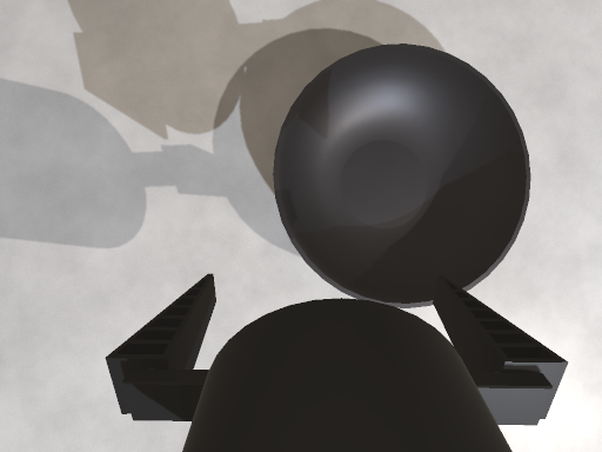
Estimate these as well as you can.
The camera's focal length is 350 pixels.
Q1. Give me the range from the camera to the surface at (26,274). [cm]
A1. 24.5 centimeters

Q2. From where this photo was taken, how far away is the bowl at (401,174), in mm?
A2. 264 millimeters

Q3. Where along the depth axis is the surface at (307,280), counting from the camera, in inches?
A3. 10.3 inches

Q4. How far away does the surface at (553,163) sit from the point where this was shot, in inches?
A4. 11.0 inches

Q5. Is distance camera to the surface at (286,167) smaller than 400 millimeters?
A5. yes

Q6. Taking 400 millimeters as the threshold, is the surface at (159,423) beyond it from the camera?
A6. no

